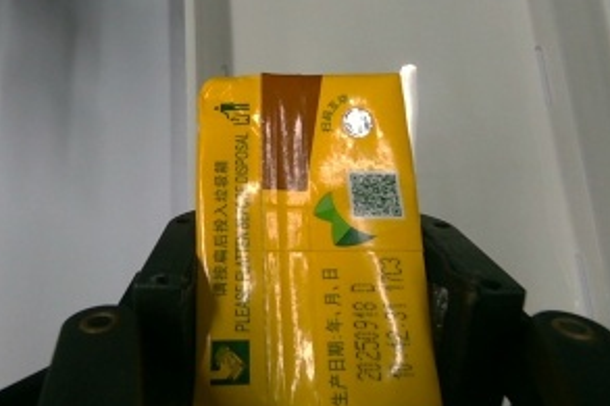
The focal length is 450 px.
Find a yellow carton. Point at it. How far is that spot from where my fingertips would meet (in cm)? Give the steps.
Where the fingertips would meet: at (297, 236), depth ≈ 11.2 cm
Yellow carton: at (315, 350), depth ≈ 7.4 cm
Ahead = object depth − fingertip depth = 7.4 − 11.2 = -3.8 cm
Right of the fingertips ≈ 0.0 cm
Down from the fingertips ≈ 1.7 cm
Straight-line distance = √(ahead² + right² + down²) = √((-3.8)² + 0.0² + 1.7²) = 4.2 cm
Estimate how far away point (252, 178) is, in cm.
8.2
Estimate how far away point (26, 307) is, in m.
0.233
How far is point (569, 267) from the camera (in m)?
0.225
